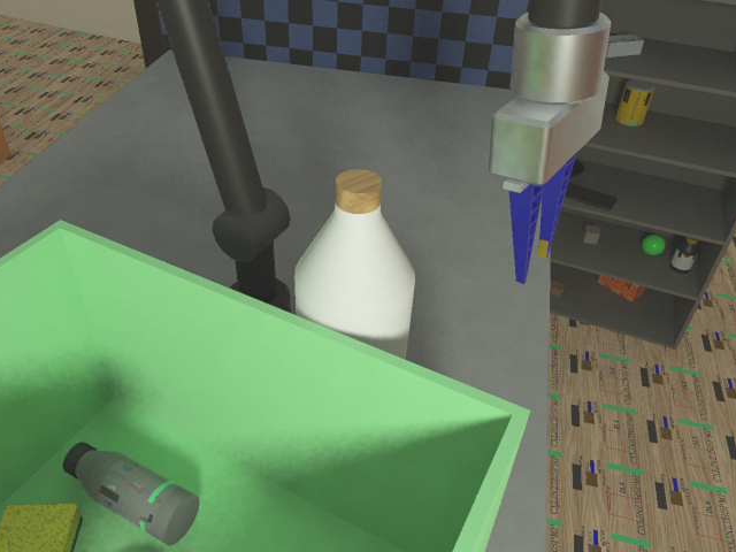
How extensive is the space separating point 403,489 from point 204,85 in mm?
390

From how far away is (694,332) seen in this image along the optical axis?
6.935 ft

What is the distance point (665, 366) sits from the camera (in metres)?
1.995

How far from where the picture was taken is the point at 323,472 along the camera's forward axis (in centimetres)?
54.2

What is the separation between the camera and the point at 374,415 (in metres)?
0.464

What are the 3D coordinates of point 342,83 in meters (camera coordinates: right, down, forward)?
(-0.053, -0.385, 1.297)

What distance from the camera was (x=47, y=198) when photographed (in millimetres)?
942

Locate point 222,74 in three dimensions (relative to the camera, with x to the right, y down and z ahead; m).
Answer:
(-0.134, -0.185, 0.591)

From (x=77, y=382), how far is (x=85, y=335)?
49 mm

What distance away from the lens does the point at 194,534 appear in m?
0.554

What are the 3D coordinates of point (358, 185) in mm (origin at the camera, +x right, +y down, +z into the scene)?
(-7, -58, 420)

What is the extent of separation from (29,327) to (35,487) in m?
0.161

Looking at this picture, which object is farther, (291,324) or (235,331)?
(235,331)

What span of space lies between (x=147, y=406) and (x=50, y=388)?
0.096m

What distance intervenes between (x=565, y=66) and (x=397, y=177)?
0.612 m

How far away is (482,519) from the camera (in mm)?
344

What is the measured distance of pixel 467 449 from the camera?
0.437 m

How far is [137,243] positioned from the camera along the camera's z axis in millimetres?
869

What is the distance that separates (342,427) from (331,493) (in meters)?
0.098
